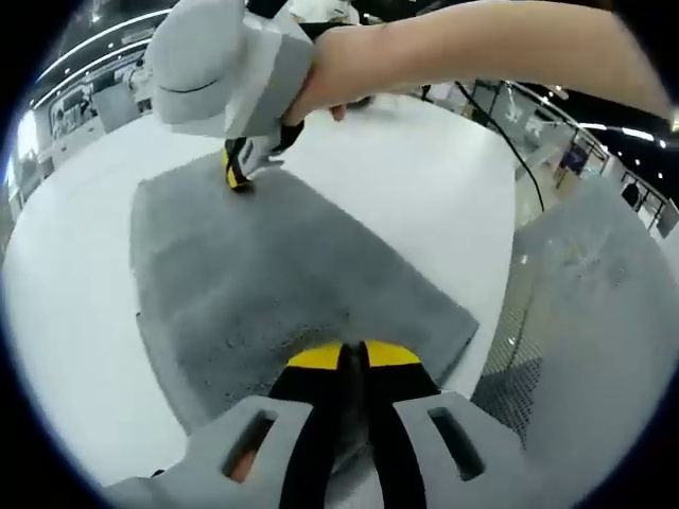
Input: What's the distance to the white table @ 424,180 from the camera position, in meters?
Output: The depth of the white table @ 424,180 is 0.314 meters.
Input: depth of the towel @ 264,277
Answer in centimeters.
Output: The towel @ 264,277 appears at a camera distance of 13.6 centimeters.
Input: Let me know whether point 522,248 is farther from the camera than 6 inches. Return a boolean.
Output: True
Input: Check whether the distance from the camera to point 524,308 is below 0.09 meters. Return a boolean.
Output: False
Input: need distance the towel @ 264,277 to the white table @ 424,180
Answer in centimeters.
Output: A string stretched from the towel @ 264,277 to the white table @ 424,180 would measure 27.3 centimeters.
